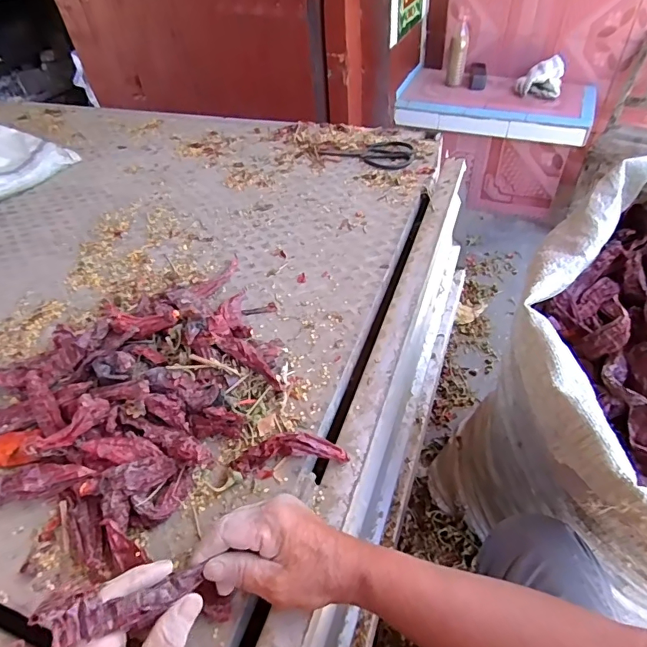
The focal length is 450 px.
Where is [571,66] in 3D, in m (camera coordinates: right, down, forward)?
(0.725, -0.750, 1.327)

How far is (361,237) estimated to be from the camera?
0.703 metres

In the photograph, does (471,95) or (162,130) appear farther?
(471,95)

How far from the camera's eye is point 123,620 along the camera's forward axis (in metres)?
0.294

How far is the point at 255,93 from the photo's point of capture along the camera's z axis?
5.039 ft

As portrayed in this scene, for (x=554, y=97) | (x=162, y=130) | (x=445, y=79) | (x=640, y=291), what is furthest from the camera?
(x=445, y=79)

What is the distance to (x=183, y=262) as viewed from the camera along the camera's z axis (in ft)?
2.262

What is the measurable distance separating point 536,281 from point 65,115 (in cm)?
118.6

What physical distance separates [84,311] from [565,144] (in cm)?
128.3

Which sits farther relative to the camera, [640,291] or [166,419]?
[640,291]

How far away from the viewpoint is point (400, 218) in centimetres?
72.7

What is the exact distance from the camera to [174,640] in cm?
29.8

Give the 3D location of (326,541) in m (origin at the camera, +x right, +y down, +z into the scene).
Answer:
(0.002, 0.167, 0.346)

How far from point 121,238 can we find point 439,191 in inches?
21.16

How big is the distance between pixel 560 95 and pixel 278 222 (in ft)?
3.463

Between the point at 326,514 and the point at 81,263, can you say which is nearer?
the point at 326,514

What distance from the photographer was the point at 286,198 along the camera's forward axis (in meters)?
0.793

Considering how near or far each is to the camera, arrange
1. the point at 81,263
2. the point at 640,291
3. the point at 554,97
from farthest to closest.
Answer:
1. the point at 554,97
2. the point at 81,263
3. the point at 640,291

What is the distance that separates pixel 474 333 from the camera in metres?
1.266

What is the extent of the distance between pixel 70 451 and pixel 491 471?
0.702 meters

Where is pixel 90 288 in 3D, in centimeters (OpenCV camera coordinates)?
(-33.6, -5.0, 65.9)

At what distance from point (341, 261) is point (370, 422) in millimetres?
268

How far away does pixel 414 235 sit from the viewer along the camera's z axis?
727 millimetres
